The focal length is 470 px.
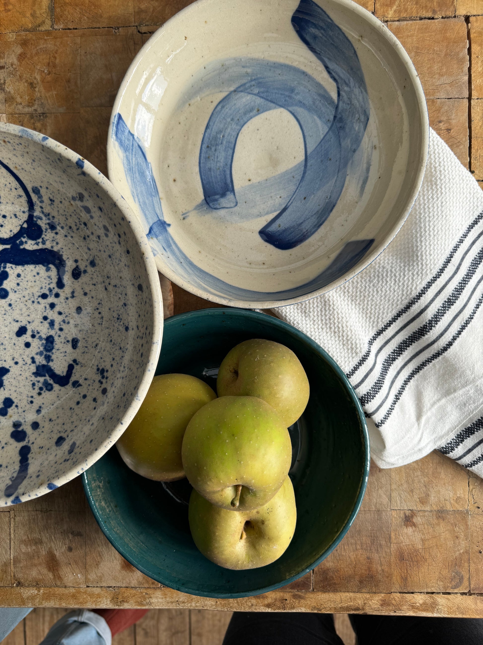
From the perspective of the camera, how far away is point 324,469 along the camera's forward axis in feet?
1.63

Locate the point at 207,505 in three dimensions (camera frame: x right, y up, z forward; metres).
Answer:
(-0.03, -0.16, 0.43)

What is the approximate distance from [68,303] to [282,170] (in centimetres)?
26

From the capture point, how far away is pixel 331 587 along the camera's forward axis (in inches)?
20.1

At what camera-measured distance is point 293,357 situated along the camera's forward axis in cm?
45

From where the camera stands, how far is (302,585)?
1.68ft

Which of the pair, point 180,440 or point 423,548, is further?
point 423,548

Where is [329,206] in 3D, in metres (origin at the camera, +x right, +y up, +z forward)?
(0.10, 0.13, 0.51)

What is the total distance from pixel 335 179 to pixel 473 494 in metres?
0.38

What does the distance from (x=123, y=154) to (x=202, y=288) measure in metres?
0.16

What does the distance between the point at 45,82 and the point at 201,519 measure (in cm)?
48

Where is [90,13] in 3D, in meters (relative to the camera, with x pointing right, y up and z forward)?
(-0.16, 0.33, 0.51)

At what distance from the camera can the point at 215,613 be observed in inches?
36.8

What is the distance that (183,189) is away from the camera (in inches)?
20.6

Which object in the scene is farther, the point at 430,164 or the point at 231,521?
the point at 430,164

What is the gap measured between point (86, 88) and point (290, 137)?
0.74 ft

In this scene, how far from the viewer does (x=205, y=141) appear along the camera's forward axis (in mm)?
519

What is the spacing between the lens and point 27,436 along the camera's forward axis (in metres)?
0.41

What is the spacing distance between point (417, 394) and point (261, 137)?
334mm

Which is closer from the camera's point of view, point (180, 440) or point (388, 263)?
point (180, 440)

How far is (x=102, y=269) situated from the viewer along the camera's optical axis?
41 cm
